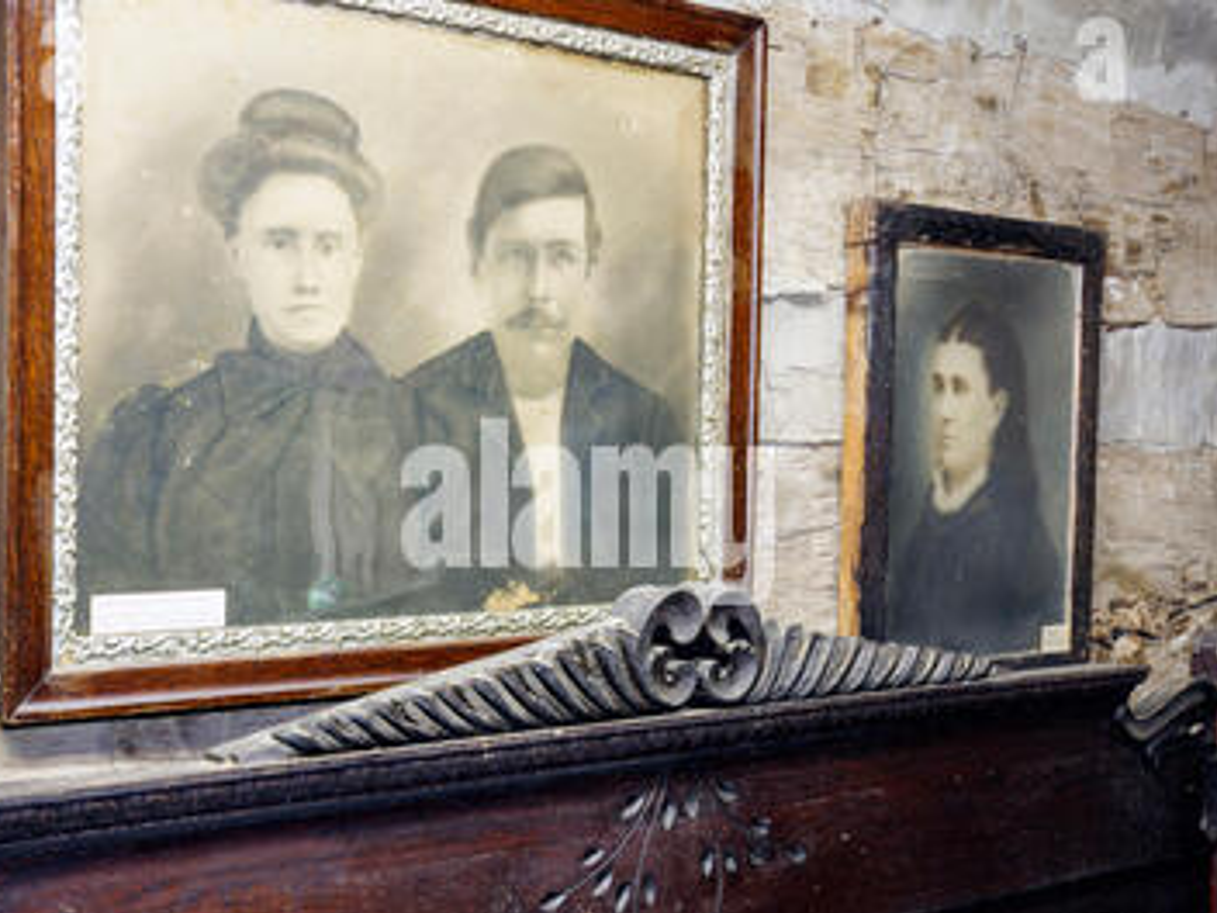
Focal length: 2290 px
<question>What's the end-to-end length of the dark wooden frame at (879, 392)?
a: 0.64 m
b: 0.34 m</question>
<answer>b</answer>
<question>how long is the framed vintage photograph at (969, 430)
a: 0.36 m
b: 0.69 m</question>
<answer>a</answer>
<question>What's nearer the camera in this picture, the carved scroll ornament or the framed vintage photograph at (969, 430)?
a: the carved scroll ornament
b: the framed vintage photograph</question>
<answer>a</answer>
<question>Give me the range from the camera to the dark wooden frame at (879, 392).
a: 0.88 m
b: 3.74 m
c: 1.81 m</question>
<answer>c</answer>
